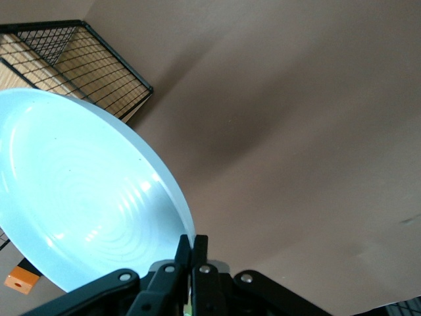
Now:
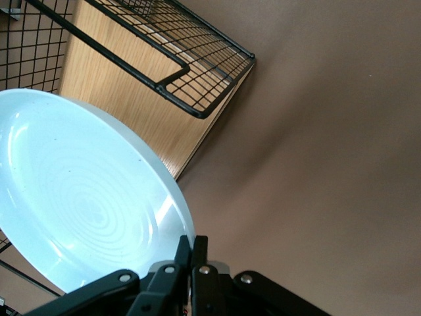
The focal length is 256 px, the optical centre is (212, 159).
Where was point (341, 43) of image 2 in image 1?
[211, 96]
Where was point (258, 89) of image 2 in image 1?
[154, 112]
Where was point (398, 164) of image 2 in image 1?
[244, 182]
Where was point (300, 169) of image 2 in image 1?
[181, 175]
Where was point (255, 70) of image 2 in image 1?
[153, 98]
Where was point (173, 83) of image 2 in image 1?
hidden
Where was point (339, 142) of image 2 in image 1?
[208, 161]
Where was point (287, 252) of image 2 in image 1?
hidden
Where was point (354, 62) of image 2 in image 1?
[219, 110]
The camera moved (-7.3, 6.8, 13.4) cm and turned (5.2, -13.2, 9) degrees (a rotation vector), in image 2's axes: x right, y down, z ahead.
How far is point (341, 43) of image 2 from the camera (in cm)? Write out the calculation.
In image 1: (211, 96)
Lens distortion: small
With the camera's turn undone = (211, 96) rotated by (-5.2, 13.2, -9) degrees = (262, 115)
Parallax in x = 262 − 341 = -79 px
Pixels from centre = 262 − 212 = 50 px
Depth = (focal length × move right − pixels from centre × move ahead) / parallax = (256 × (-7.3) − 50 × 13.4) / (-79) = (-1868.8 − 670) / (-79) = -2538.8 / (-79) = 32.1 cm
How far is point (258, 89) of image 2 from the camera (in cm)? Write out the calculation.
In image 1: (154, 112)
Lens distortion: small
With the camera's turn undone = (154, 112) rotated by (-5.2, 13.2, -9) degrees = (209, 141)
Parallax in y = 141 − 89 = 52 px
Pixels from centre = 141 − 159 = -18 px
Depth = (focal length × move down − pixels from centre × move ahead) / parallax = (256 × 6.8 − (-18) × 13.4) / 52 = (1740.8 − (-241.2)) / 52 = 1982 / 52 = 38.1 cm
